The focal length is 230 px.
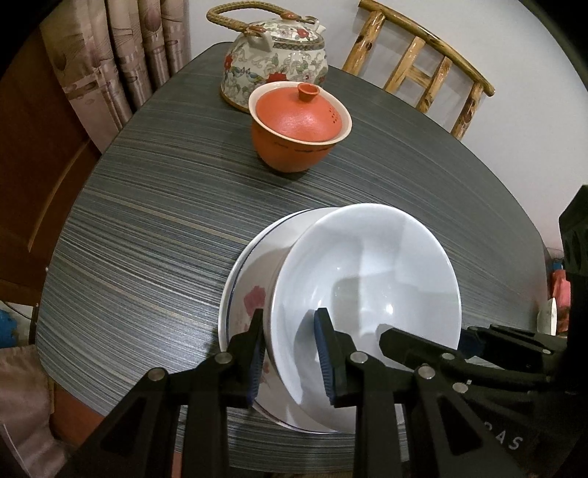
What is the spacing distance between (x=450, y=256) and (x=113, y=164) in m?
0.421

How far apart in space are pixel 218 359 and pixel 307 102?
0.583ft

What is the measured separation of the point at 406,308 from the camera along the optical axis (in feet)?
0.426

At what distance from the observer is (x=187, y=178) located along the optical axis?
19.2cm

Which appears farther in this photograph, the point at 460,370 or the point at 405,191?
the point at 405,191

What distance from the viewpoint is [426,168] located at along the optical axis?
11.03 inches

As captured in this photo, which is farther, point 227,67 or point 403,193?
point 403,193

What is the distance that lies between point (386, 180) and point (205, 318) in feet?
0.804

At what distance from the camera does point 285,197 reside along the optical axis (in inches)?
8.21

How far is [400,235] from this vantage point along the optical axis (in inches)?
4.51

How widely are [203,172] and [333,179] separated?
134 mm

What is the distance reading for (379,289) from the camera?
0.133m

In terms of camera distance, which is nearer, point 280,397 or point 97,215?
point 280,397

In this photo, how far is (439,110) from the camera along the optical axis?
456 mm

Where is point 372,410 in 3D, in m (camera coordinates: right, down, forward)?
(0.023, 0.044, 0.049)

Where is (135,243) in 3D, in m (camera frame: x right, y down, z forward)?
(-0.136, -0.008, 0.165)

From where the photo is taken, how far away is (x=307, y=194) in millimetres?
215

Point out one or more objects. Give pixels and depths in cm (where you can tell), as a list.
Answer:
- dark striped table (165, 239): 17.3 cm
- floral plate (250, 294): 14.5 cm
- flowered teapot (279, 59): 16.4 cm
- wooden chair (423, 63)
